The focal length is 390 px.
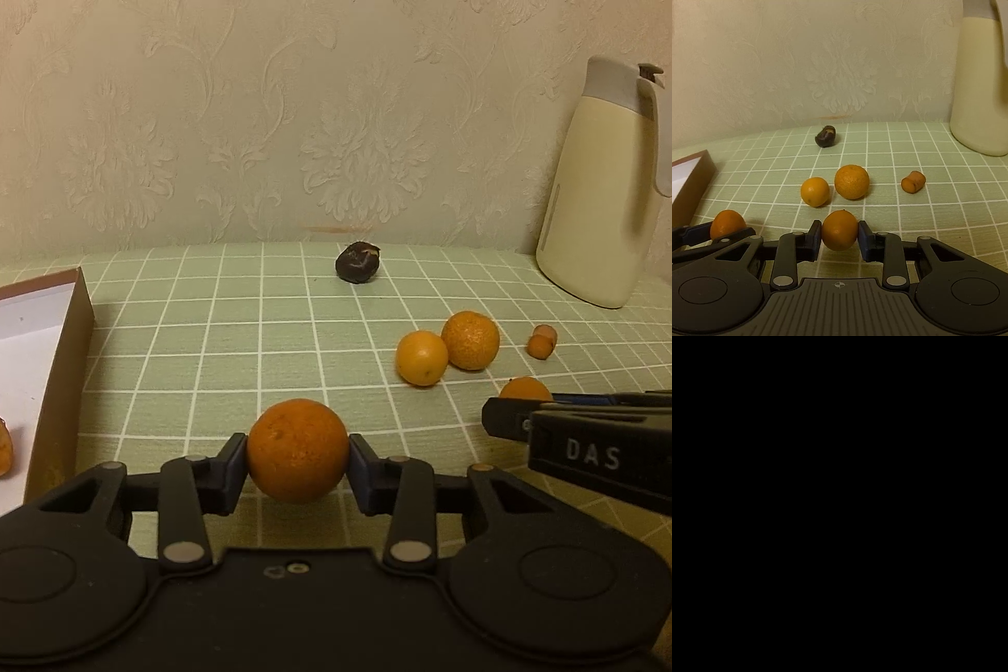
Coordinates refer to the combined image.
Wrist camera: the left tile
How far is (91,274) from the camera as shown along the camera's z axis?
0.307m

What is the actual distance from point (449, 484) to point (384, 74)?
37.6 centimetres

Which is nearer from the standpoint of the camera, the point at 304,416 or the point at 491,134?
the point at 304,416

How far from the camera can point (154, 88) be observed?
0.942 feet

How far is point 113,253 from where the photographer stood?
340 millimetres

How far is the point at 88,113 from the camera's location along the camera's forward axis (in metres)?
0.283

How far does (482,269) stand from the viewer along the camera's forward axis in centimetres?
38.1

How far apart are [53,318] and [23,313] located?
27 millimetres

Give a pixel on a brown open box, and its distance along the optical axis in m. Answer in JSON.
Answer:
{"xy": [71, 331], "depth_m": 0.189}

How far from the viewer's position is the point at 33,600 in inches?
1.34

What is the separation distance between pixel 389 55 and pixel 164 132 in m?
0.236

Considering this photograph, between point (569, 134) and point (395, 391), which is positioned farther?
point (569, 134)

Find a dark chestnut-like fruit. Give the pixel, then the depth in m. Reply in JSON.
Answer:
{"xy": [358, 263], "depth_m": 0.319}

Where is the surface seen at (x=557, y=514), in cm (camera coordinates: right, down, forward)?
(4.8, 3.7, 6.6)

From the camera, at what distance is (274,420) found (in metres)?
0.137

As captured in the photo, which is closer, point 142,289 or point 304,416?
point 304,416

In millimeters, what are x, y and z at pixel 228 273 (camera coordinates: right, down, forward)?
(-94, -55, 324)

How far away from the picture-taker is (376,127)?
0.352 metres

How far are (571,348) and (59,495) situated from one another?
1.122 ft

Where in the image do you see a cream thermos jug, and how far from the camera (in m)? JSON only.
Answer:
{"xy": [604, 207], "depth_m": 0.299}
